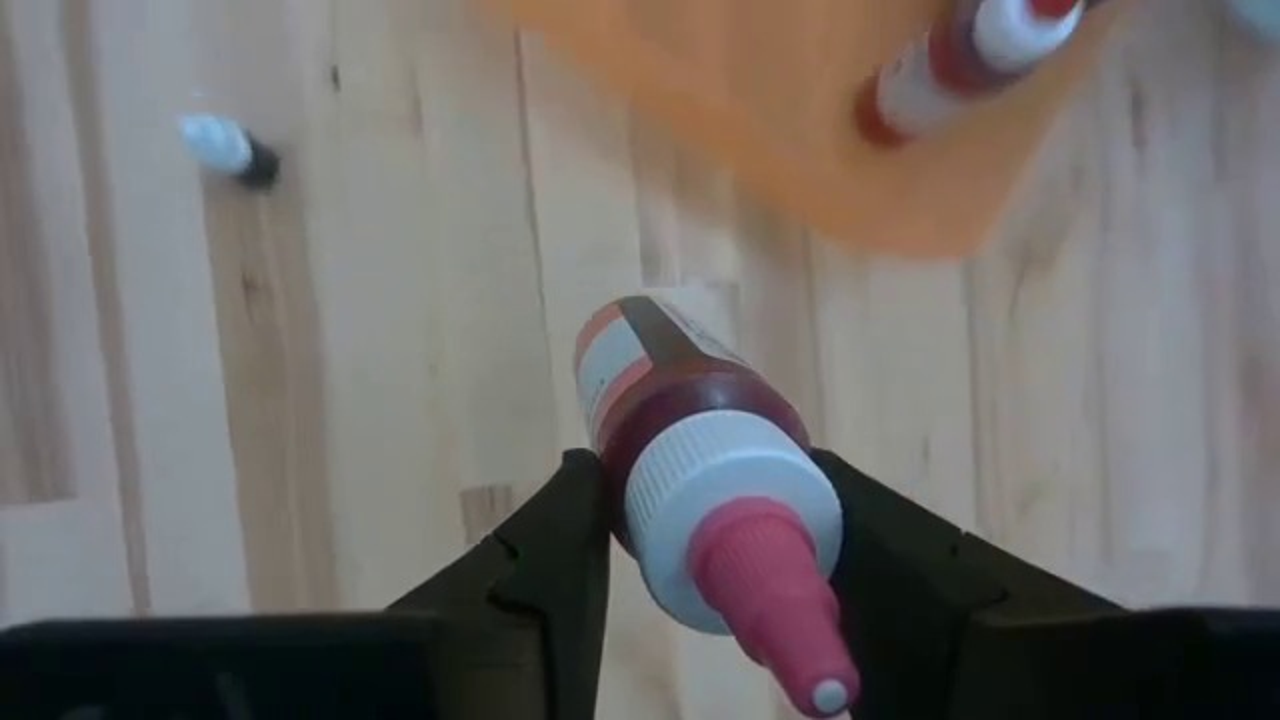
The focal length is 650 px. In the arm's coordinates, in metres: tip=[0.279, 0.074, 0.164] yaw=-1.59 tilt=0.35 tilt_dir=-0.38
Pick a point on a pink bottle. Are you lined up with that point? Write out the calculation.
Pink bottle: at (689, 459)
Where the gripper would land: (704, 473)
Error right in the picture ≈ -0.007 m
Error up in the picture ≈ 0.007 m
Picture right, in the arm's axes = (cos(yaw), sin(yaw)) = (cos(-1.59), sin(-1.59)) = (-0.019, -1.000)
Picture up, in the arm's axes = (-sin(yaw), cos(yaw)) = (1.000, -0.019)
Move = error right * picture right + error up * picture up = -0.007 * (-0.019, -1.000) + 0.007 * (1.000, -0.019) = (0.007, 0.007) m
Target = tip + move = (0.279, 0.074) + (0.007, 0.007) = (0.286, 0.081) m
Length of the move = sqrt(0.007^2 + 0.007^2) = 0.010 m
Lined up (within 0.02 m)? 0.010 < 0.02, so yes
